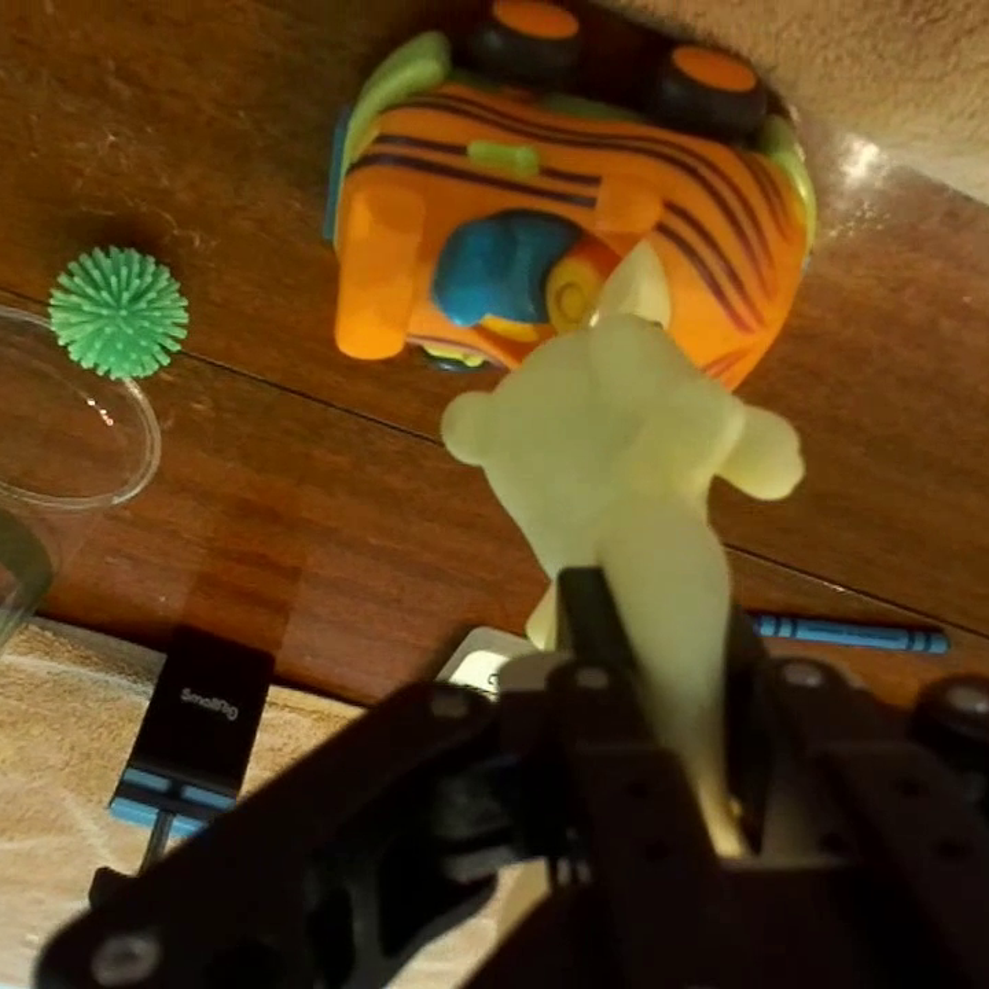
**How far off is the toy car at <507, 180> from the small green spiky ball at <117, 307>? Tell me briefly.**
roughly 5.1in

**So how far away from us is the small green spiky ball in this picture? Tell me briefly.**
I'd estimate 11.5in.

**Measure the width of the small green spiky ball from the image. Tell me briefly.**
The small green spiky ball: about 1.5in.

